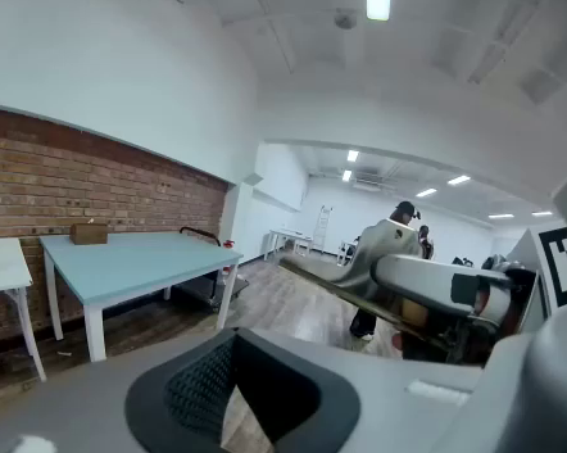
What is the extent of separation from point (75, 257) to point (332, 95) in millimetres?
2891

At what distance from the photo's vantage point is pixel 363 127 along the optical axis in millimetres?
2182

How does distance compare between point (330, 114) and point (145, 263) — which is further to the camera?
point (330, 114)

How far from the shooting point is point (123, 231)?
3.582 feet

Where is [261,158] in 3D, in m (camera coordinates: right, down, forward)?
(-0.266, -0.887, 2.448)

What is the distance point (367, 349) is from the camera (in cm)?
175.7

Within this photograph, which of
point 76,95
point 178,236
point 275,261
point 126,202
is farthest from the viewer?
point 275,261

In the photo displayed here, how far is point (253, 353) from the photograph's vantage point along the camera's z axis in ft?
0.276

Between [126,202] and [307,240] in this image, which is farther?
[307,240]

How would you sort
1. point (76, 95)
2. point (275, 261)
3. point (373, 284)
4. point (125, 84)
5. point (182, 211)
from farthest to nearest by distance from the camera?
point (275, 261), point (182, 211), point (125, 84), point (76, 95), point (373, 284)

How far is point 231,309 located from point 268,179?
7.601 feet

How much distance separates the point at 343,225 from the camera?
21.765 feet

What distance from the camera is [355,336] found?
1.970 meters

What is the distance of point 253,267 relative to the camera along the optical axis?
357.2cm

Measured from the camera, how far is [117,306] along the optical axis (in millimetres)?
1073

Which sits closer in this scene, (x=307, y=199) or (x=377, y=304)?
(x=377, y=304)

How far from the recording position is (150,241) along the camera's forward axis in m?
1.086

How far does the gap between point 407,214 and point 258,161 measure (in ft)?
5.883

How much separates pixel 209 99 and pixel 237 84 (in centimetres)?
59.8

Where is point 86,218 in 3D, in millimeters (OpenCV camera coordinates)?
(-1192, -58, 798)

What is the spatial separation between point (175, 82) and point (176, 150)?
1.746ft

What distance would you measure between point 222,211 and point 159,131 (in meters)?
1.420

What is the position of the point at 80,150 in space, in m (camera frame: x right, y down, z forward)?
(-1.123, -0.466, 0.675)
